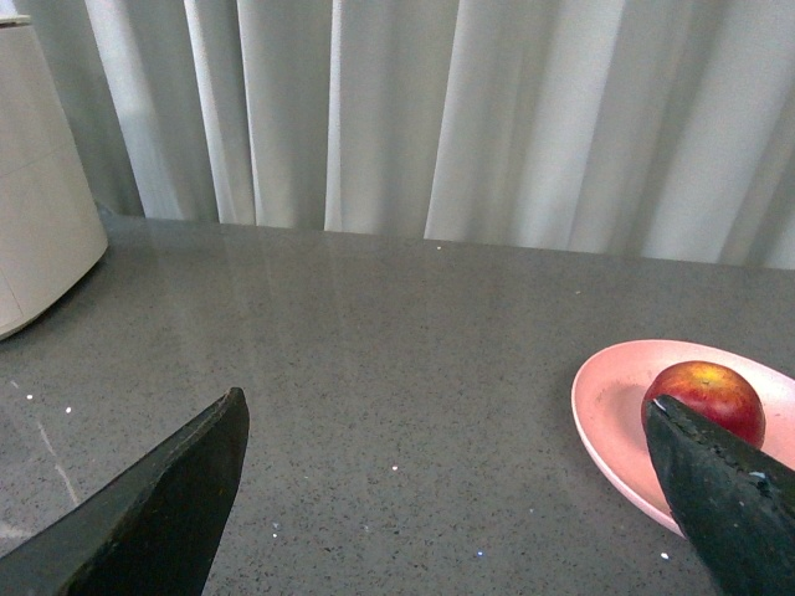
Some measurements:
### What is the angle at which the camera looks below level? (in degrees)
31°

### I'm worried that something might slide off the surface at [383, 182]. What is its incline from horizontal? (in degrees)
88°

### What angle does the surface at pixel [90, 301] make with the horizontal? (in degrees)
0°

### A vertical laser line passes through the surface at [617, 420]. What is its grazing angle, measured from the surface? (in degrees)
88°

